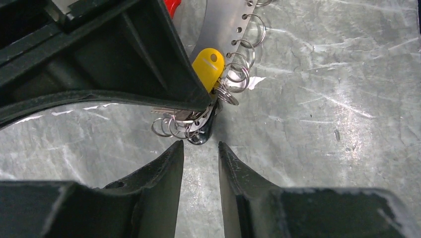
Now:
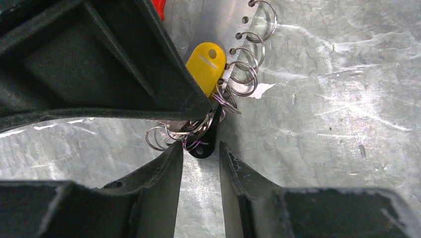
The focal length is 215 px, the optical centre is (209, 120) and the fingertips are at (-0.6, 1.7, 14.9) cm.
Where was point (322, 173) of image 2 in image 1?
[304, 154]
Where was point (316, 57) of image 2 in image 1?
[299, 55]
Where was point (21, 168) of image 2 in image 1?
[36, 151]
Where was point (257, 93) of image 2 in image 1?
[250, 85]
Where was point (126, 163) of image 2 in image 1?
[134, 146]
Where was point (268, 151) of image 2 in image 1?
[259, 135]
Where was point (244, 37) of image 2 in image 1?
[238, 43]
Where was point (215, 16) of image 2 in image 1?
[215, 26]
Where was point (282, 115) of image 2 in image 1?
[271, 103]
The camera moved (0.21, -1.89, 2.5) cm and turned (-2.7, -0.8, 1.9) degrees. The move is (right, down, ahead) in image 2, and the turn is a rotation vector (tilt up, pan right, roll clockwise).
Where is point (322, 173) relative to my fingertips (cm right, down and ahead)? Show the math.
Same point in image 1: (304, 154)
Lens distortion: small
Without the rotation = (304, 154) rotated by (2.7, 0.8, -1.9) degrees = (308, 141)
Shift in y = 141 - 173 = -32 px
Pixels from centre = 141 - 120 = 21 px
Depth = (focal length × move down - pixels from centre × move ahead) / shift = (215 × (-1.89) - 21 × 2.5) / (-32) = (-406.35 - 52.5) / (-32) = -458.85 / (-32) = 14.3 cm
Right of the camera = (x - centre x) × depth / focal length = (322 - 209) × 14.3 / 215 = 7.5 cm
Down from the camera = (y - centre y) × depth / focal length = (173 - 120) × 14.3 / 215 = 3.5 cm
Offset = (right, down, depth) - fingertips = (7.5, 3.5, 14.3) - (-0.6, 1.7, 14.9) = (8.1, 1.8, -0.6) cm
Between the fingers? no
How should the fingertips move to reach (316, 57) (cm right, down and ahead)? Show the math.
Same point in image 1: (299, 55)
Lens distortion: small
Without the rotation = (299, 55) rotated by (2.7, 0.8, -1.9) degrees = (302, 40)
Shift in y = 40 - 57 = -17 px
Pixels from centre = 40 - 120 = -80 px
Depth = (focal length × move down - pixels from centre × move ahead) / shift = (215 × (-1.89) - (-80) × 2.5) / (-17) = (-406.35 - (-200)) / (-17) = -206.35 / (-17) = 12.1 cm
Right of the camera = (x - centre x) × depth / focal length = (316 - 209) × 12.1 / 215 = 6.0 cm
Down from the camera = (y - centre y) × depth / focal length = (57 - 120) × 12.1 / 215 = -3.5 cm
Offset = (right, down, depth) - fingertips = (6.0, -3.5, 12.1) - (-0.6, 1.7, 14.9) = (6.6, -5.2, -2.8) cm
Between the fingers? no
